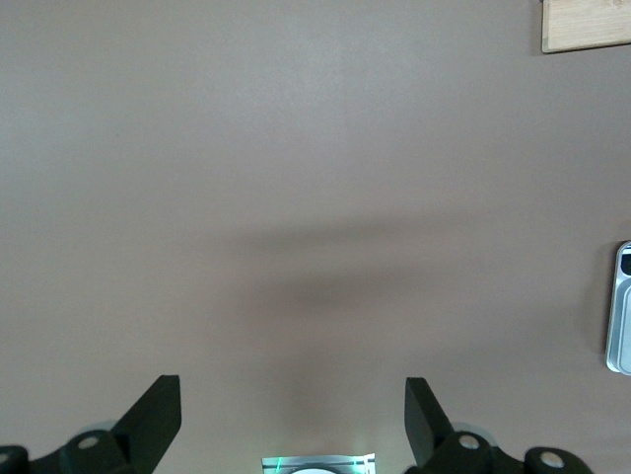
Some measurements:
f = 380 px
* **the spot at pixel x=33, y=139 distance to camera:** 53.7 cm.
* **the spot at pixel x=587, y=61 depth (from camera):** 48.3 cm.
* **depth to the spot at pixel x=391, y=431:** 64.1 cm.
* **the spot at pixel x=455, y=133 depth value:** 51.2 cm.
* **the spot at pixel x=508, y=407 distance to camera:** 61.9 cm.
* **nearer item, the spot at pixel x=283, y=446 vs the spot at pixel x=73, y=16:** The spot at pixel x=73, y=16.
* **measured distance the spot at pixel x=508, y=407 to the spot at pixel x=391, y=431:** 19.4 cm.
